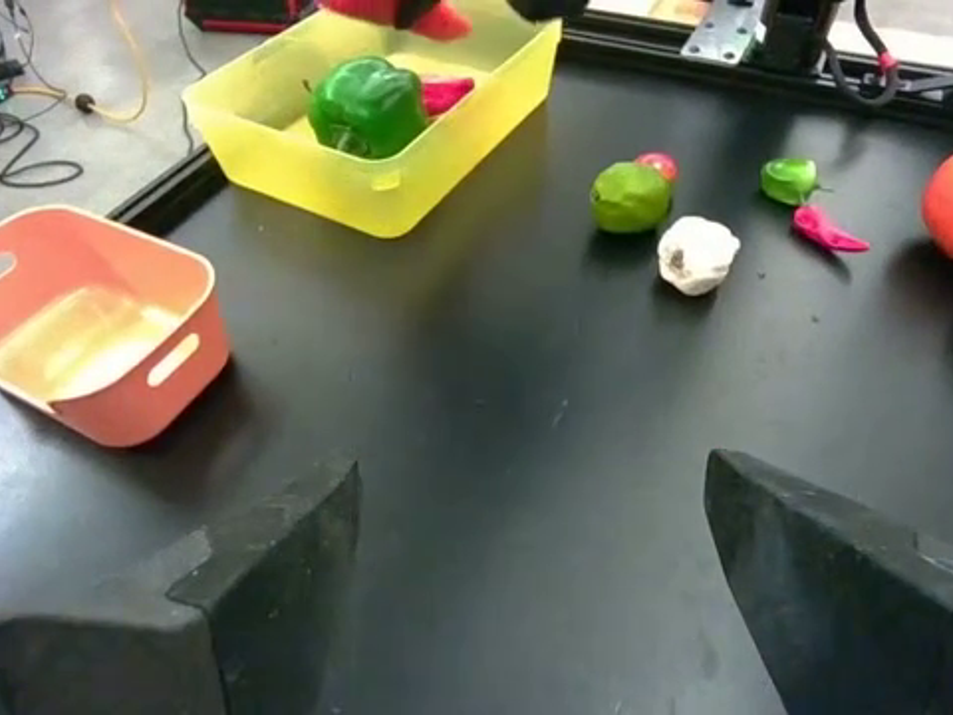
Prompt: What forward distance along the tool axis separates the fingertips from the green pepper? Give it in cm.
Response: 37.2 cm

Prompt: What's the planar correction from the current tool axis to the green pepper? Give it in cm.
Response: left by 9.1 cm, up by 7.2 cm

